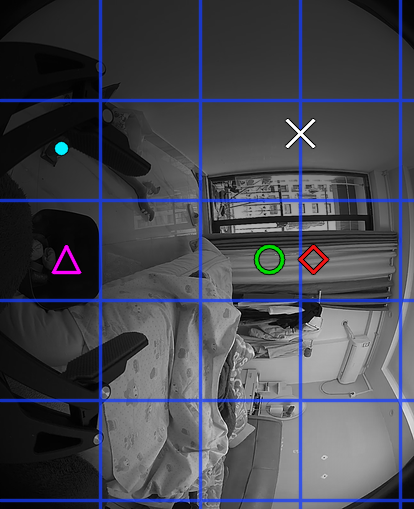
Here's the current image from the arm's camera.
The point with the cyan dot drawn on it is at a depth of 47 cm.
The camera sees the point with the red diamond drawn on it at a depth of 192 cm.
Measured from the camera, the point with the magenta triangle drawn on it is 52 cm away.
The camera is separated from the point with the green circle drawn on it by 206 cm.
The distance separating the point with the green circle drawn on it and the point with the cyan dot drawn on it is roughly 205 cm.
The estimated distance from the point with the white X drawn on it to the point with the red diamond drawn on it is 133 cm.
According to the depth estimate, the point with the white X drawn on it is 115 cm from the camera.
